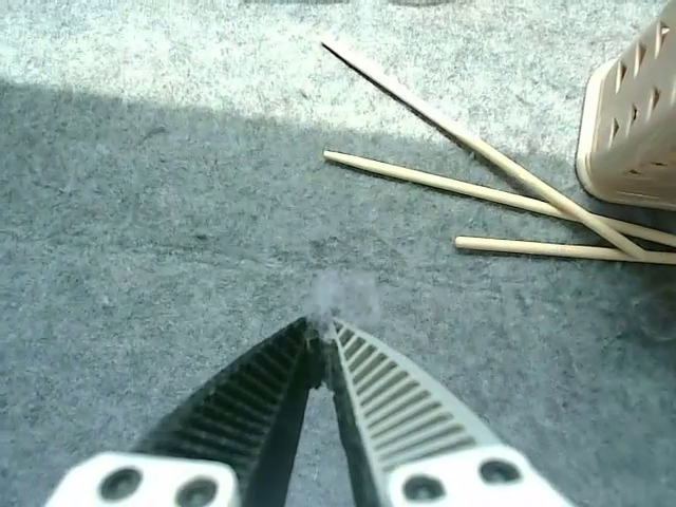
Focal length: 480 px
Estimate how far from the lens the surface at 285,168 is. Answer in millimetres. approximately 252 mm
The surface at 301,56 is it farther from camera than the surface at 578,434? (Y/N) Y
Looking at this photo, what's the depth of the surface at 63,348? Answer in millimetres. approximately 252 mm
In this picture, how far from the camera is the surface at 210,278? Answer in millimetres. approximately 249 mm
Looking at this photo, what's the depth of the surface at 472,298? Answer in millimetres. approximately 234 mm
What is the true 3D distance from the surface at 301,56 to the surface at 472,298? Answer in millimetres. approximately 156 mm
